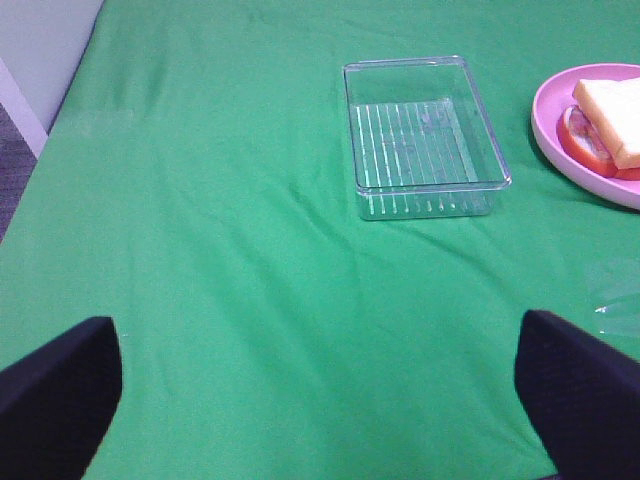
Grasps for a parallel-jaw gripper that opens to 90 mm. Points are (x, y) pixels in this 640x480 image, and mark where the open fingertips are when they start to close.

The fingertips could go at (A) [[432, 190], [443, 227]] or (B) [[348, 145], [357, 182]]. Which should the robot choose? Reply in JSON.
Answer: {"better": "A", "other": "too_narrow"}

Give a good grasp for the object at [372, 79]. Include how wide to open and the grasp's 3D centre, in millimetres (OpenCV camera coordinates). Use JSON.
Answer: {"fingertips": [[446, 113], [485, 98]], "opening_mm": 51, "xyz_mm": [159, -121, 534]}

